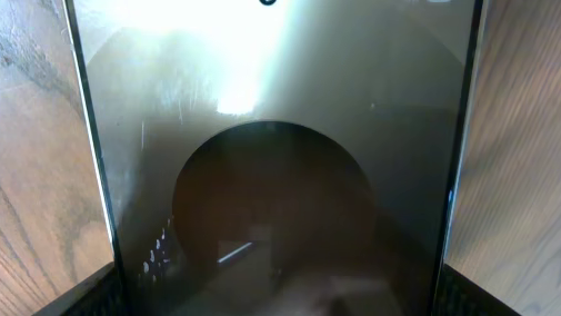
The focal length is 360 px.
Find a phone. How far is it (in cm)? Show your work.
Pixel: (277, 77)
Endpoints: (93, 159), (460, 159)
Size in pixels = 460 − 93 = 367 px
Real size ≈ 8.2 cm
Depth = focal length × real size / size in pixels = 360 × 8.2 / 367 = 8.0 cm
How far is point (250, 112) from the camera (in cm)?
7.7
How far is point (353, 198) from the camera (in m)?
0.084
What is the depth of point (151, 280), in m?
0.090
